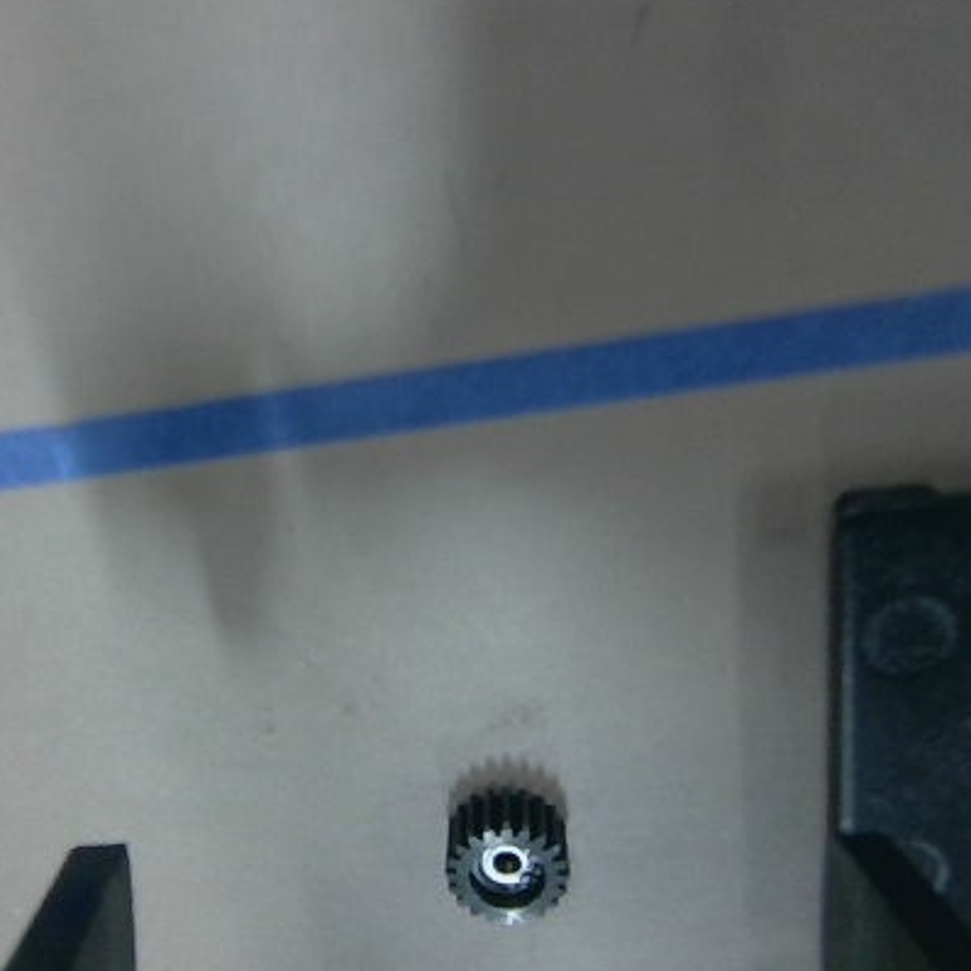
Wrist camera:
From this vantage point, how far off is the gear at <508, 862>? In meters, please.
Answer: 0.199 meters
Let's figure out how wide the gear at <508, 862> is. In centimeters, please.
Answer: 2.1 centimeters
